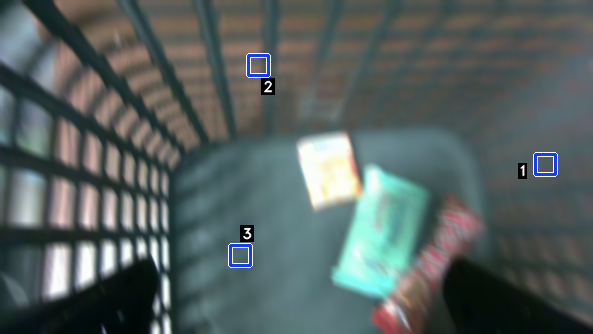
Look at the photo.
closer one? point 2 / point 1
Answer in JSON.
{"result": "point 2"}

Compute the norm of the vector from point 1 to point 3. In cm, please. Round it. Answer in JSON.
{"result_cm": 32}

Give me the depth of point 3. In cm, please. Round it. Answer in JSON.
{"result_cm": 32}

